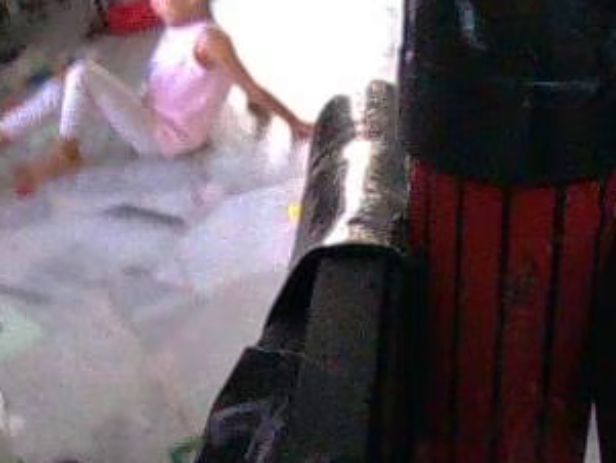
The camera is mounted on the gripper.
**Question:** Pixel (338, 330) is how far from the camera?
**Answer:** 71 mm.

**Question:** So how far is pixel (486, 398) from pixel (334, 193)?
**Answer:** 25 mm.

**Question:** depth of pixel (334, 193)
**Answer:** 84 mm.

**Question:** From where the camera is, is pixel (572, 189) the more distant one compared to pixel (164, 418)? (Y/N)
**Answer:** N.

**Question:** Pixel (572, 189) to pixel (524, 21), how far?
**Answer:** 15 mm.

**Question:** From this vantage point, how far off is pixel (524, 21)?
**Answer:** 61 mm.

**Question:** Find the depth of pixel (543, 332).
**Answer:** 75 mm.

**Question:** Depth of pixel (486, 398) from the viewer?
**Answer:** 80 mm.

